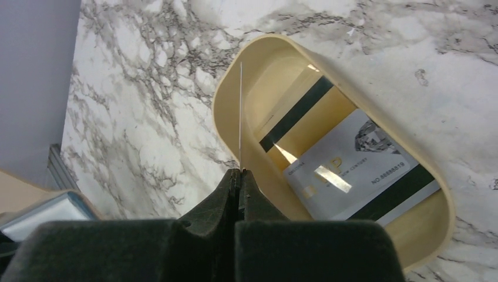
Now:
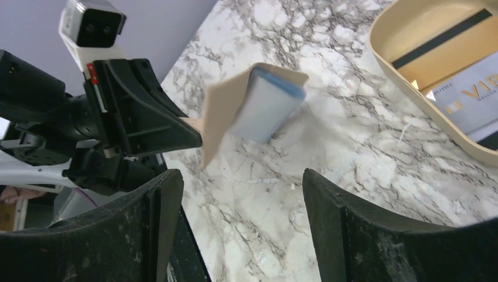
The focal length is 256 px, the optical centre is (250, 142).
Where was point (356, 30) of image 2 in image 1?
[215, 76]
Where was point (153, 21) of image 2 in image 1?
[14, 65]
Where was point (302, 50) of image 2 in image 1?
[173, 99]
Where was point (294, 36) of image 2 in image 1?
[162, 79]
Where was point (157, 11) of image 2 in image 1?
[12, 53]
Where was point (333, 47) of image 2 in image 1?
[199, 97]
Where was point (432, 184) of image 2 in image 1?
hidden
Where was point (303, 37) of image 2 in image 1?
[171, 80]
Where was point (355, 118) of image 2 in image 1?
hidden
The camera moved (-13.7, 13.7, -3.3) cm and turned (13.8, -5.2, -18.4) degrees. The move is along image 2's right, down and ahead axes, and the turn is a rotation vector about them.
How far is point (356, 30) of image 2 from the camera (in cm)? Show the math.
Same point in image 1: (215, 76)
Lens distortion: small
Without the rotation = (215, 76) rotated by (-13.8, 5.2, 18.4) degrees = (251, 135)
Disparity in x = 251 − 356 = -105 px
Pixels from centre = 251 − 250 = 1 px
Depth = (focal length × move right − pixels from centre × move ahead) / disparity = (256 × (-13.7) − 1 × (-3.3)) / (-105) = (-3507.2 − (-3.3)) / (-105) = -3503.9 / (-105) = 33.4 cm
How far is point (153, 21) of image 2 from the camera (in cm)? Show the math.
Same point in image 1: (14, 65)
Lens distortion: small
Without the rotation = (14, 65) rotated by (-13.8, 5.2, 18.4) degrees = (89, 74)
Disparity in x = 89 − 153 = -64 px
Pixels from centre = 89 − 250 = -161 px
Depth = (focal length × move right − pixels from centre × move ahead) / disparity = (256 × (-13.7) − (-161) × (-3.3)) / (-64) = (-3507.2 − 531.3) / (-64) = -4038.5 / (-64) = 63.1 cm
